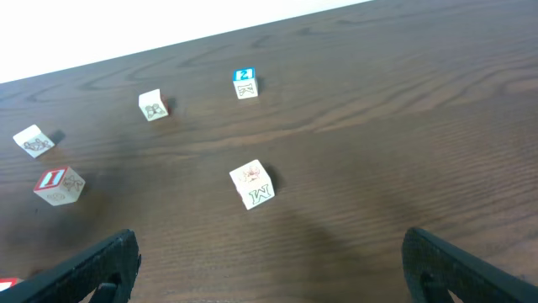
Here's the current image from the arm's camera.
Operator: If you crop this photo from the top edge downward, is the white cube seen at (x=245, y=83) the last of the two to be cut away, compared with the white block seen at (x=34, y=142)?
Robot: No.
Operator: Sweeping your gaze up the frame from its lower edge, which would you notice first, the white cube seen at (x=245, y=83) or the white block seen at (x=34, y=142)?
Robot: The white block.
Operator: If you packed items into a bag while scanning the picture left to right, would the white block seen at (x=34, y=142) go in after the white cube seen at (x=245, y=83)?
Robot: No.
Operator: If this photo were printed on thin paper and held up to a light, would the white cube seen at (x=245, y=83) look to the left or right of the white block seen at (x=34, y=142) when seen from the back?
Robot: Left.
